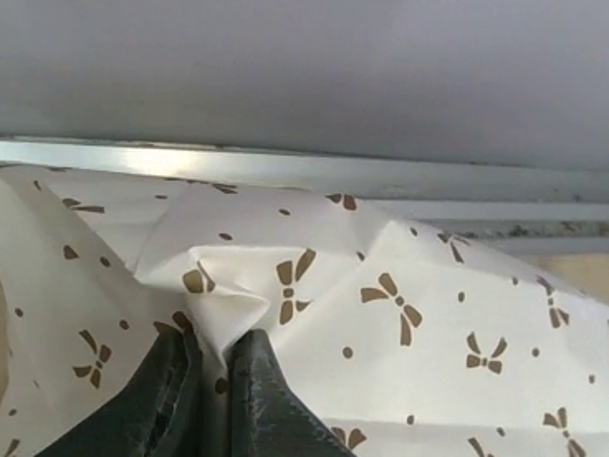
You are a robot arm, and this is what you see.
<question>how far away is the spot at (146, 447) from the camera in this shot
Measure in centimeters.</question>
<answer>8.6 cm</answer>
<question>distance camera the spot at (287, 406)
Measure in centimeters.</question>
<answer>10.1 cm</answer>
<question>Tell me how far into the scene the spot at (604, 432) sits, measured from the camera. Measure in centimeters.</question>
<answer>22.0 cm</answer>
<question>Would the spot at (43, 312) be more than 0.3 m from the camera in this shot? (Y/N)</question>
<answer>N</answer>
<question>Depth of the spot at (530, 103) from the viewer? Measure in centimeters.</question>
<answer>22.9 cm</answer>
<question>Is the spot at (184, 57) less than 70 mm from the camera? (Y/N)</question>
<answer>N</answer>
